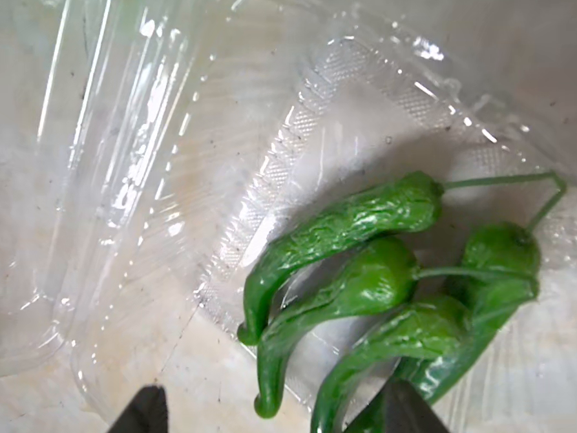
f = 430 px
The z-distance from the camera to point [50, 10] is 8 in.
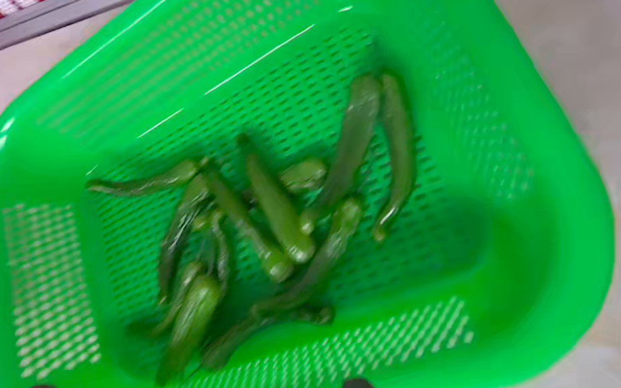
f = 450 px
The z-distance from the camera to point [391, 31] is 13 in.
